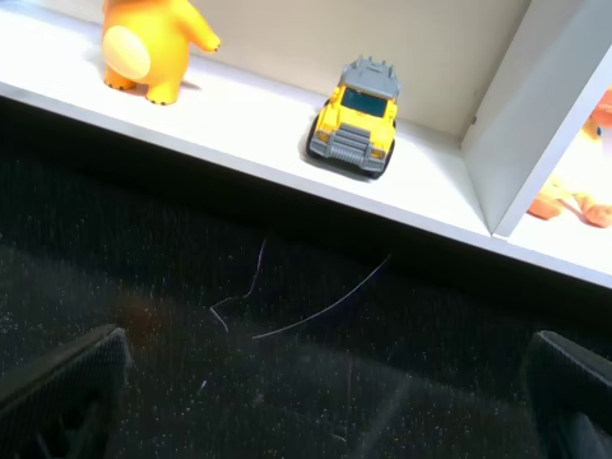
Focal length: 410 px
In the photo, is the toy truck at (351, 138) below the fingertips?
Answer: no
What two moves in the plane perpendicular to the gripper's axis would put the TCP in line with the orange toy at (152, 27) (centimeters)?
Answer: left by 12.7 cm, up by 7.3 cm
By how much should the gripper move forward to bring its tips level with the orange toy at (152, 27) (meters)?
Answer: 0.261 m
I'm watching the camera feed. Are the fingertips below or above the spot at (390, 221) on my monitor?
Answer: below
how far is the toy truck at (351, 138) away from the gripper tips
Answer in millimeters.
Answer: 224 mm
